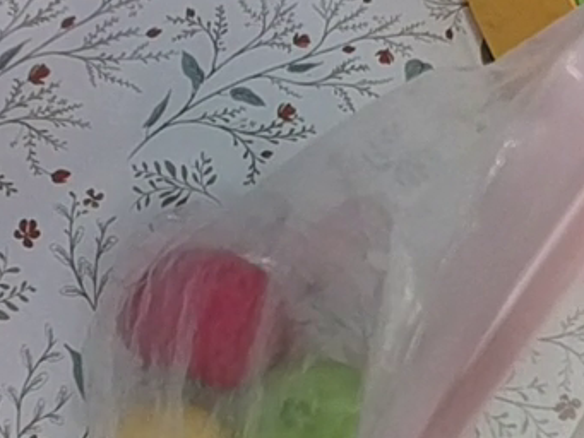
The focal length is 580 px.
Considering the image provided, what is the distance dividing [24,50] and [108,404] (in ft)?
0.770

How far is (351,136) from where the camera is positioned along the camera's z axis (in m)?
0.348

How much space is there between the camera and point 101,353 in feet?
1.016

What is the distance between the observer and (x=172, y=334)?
0.293 meters

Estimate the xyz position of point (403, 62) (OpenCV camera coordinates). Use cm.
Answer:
(7.2, -10.4, 37.3)

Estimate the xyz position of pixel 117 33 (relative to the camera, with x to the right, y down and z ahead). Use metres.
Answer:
(-0.116, -0.123, 0.363)

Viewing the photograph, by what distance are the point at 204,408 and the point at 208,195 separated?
0.124 m

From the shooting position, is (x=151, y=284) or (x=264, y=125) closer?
(x=151, y=284)

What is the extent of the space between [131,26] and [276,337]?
22.6 cm

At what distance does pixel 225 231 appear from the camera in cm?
32.6

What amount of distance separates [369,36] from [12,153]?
0.793ft

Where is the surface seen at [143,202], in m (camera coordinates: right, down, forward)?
(-0.088, -0.010, 0.337)

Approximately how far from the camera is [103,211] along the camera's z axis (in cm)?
33.4

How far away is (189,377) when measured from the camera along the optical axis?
0.283m

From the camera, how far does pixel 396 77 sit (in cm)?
36.9

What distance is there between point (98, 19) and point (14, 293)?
0.185 metres

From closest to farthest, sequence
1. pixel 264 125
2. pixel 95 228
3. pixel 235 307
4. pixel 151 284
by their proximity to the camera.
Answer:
1. pixel 235 307
2. pixel 151 284
3. pixel 95 228
4. pixel 264 125

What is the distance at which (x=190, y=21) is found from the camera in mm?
368

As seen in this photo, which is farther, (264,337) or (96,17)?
(96,17)

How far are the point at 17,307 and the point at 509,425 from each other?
0.992 ft

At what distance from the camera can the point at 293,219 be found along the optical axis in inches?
12.75

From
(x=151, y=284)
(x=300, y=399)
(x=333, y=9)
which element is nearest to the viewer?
(x=300, y=399)

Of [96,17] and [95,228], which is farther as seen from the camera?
[96,17]
